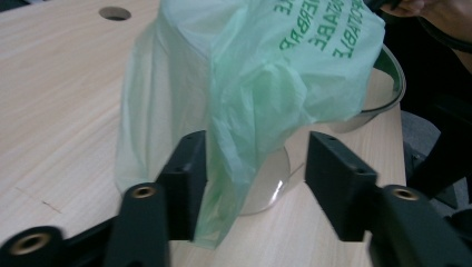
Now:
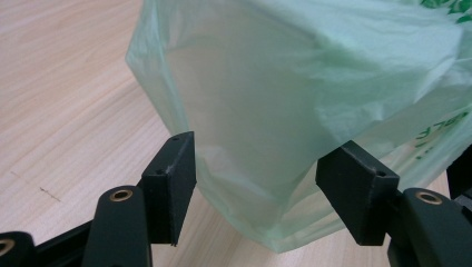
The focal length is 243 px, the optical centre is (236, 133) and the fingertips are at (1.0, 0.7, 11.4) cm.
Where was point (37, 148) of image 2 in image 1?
[39, 165]
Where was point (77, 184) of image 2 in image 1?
[75, 197]
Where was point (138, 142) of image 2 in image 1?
[130, 159]
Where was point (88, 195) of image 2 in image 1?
[86, 206]
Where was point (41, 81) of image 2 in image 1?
[42, 103]
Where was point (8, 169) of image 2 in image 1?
[13, 185]
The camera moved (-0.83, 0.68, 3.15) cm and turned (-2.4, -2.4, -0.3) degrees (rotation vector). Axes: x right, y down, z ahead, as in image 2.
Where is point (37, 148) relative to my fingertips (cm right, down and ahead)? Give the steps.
Match in image 1: (39, 165)
Lens distortion: small
With the camera's turn undone = (39, 165) rotated by (2.4, 2.4, 0.3) degrees = (56, 153)
Disparity in x = 56 - 37 = 19 px
Pixels from centre = 56 - 236 = -180 px
Depth = (focal length × move right - pixels from centre × move ahead) / disparity = (243 × (-0.83) - (-180) × 3.15) / 19 = (-201.69 - (-567)) / 19 = 365.31 / 19 = 19.2 cm
Right of the camera ≈ -15.9 cm
Down from the camera ≈ 1.2 cm
From the fingertips = (right, down, depth) - fingertips = (-15.9, 1.2, 19.2) - (1.0, 0.7, 11.4) = (-16.9, 0.5, 7.8) cm
Would the fingertips close on that exact spot? no
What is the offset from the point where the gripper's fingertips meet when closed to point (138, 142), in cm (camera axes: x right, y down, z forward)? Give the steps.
Match in image 1: (130, 159)
Lens distortion: small
With the camera's turn undone = (130, 159) rotated by (2.4, 2.4, 0.3) degrees = (142, 148)
Disparity in y = 148 - 142 = 6 px, too small to triangulate
Estimated depth ≈ 21.9 cm
Right of the camera = (x - centre x) × depth / focal length = (138 - 236) × 21.9 / 243 = -8.8 cm
Down from the camera = (y - centre y) × depth / focal length = (142 - 133) × 21.9 / 243 = 0.8 cm
From the fingertips = (right, down, depth) - fingertips = (-8.8, 0.8, 21.9) - (1.0, 0.7, 11.4) = (-9.8, 0.1, 10.5) cm
Would the fingertips close on that exact spot? no
